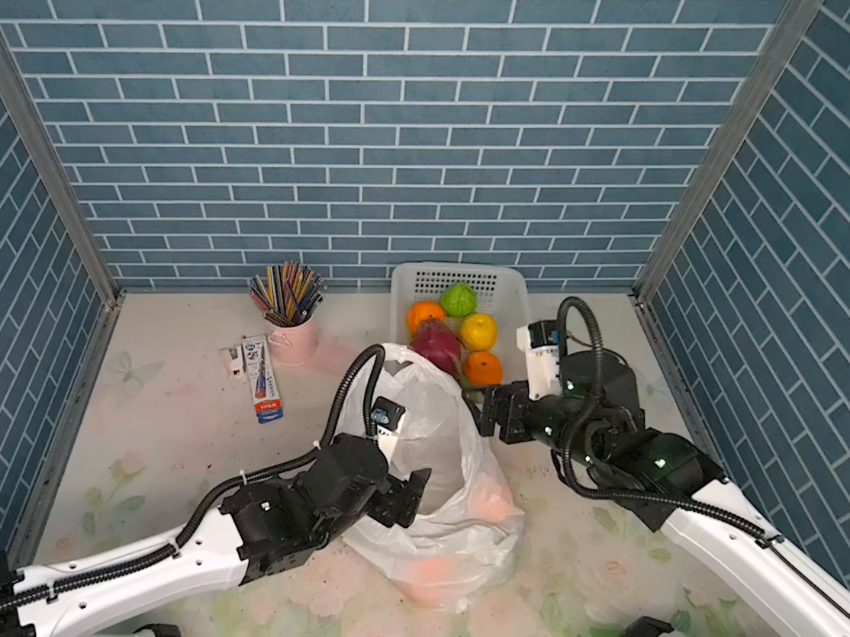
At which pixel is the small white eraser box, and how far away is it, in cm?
(233, 363), 108.0 cm
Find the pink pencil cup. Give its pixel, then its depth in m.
(294, 345), 1.050 m
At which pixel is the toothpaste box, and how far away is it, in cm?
(261, 372), 107.9 cm
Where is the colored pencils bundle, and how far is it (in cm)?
(286, 294), 105.5 cm
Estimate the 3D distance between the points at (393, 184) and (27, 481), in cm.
84.1
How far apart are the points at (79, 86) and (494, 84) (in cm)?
67.9
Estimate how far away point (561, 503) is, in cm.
93.3
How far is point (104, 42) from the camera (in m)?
0.869
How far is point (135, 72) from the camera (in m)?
0.901
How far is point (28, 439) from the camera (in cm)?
97.4
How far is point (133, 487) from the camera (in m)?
0.946
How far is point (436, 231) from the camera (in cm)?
114.5
